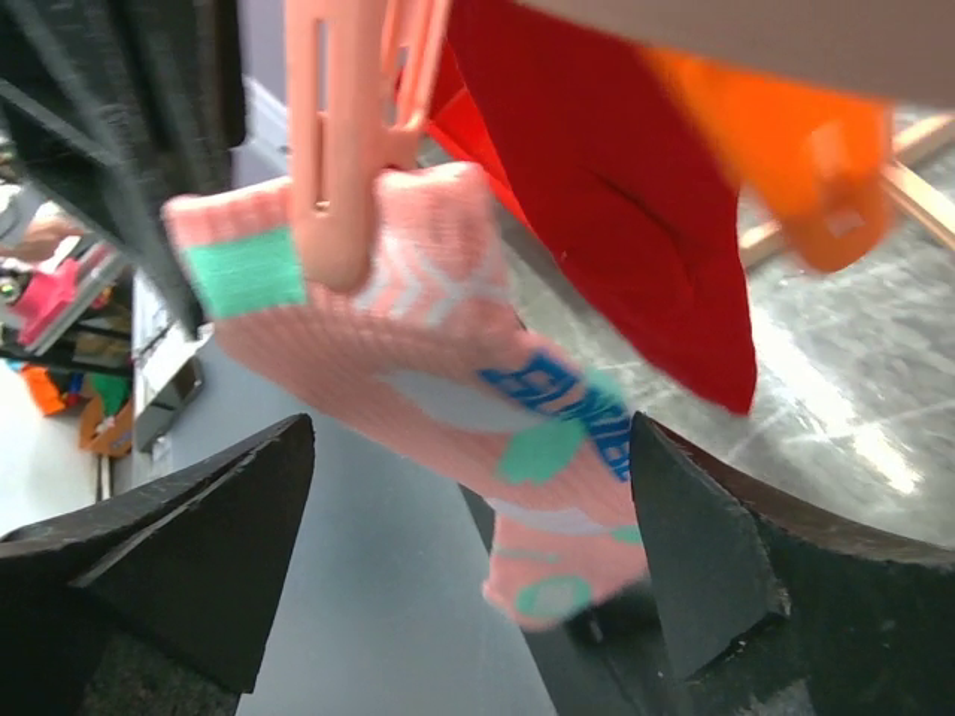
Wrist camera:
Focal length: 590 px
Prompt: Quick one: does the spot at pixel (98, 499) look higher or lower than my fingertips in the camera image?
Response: lower

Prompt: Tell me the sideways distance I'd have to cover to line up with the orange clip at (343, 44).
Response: left: 1.8 centimetres

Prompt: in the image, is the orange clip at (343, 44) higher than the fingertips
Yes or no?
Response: yes

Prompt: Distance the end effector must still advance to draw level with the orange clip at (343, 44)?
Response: about 1.8 centimetres

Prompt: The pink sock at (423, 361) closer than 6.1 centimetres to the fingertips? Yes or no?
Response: yes

